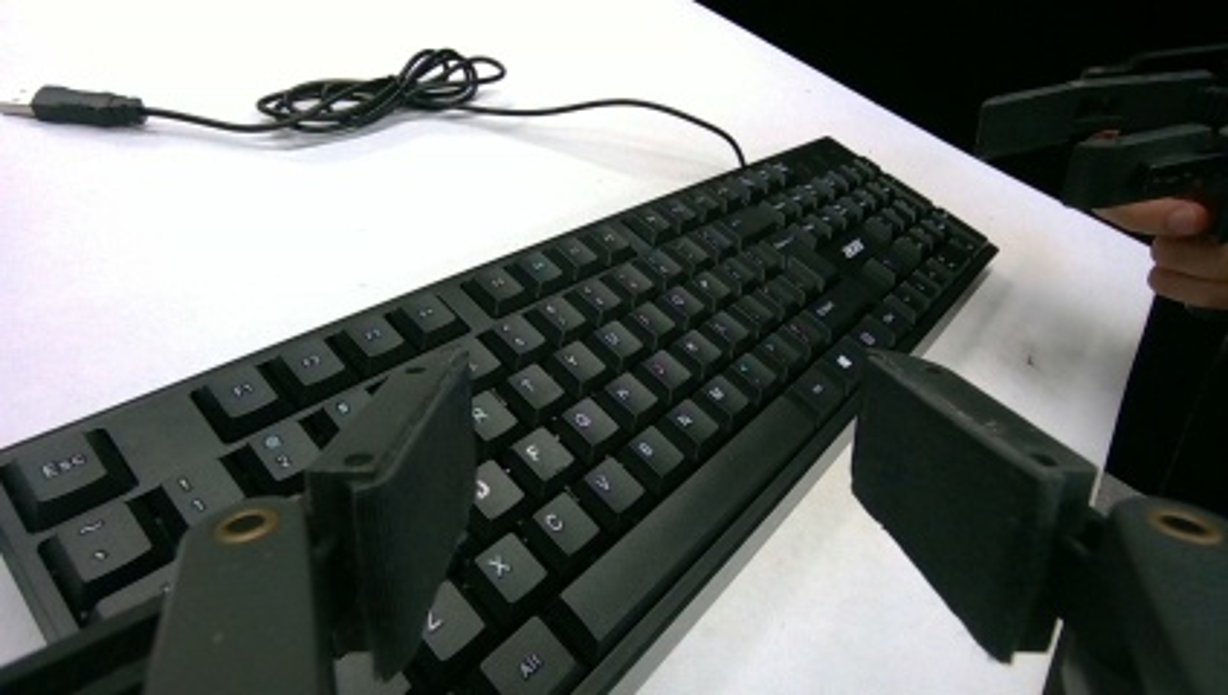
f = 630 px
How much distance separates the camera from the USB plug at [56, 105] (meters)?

about 0.241 meters

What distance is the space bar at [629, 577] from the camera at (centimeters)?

about 15.8 centimeters

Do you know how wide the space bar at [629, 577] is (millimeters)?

about 16 millimeters

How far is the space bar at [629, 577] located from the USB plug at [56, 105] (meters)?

about 0.279 meters

